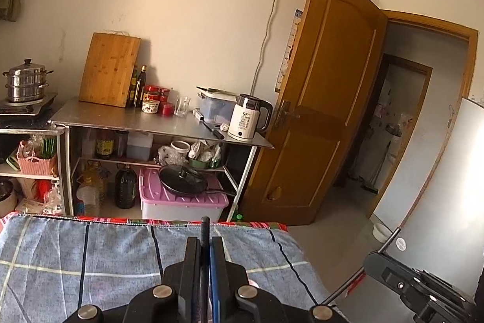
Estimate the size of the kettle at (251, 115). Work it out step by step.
True span ≈ 23.5 cm
Edge pixels: (246, 139), (255, 97)
Span in pixels = √((255 − 246)² + (139 − 97)²) = 43 px
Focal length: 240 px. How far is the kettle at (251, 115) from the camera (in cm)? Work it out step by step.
Depth = focal length × true span ÷ span in pixels = 240 × 23.5 ÷ 43 = 131.2 cm
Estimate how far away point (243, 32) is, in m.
1.394
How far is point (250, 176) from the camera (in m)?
1.621
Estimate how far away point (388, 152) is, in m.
3.132
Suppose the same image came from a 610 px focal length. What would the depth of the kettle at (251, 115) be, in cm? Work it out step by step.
Depth = focal length × true span ÷ span in pixels = 610 × 23.5 ÷ 43 = 333.4 cm
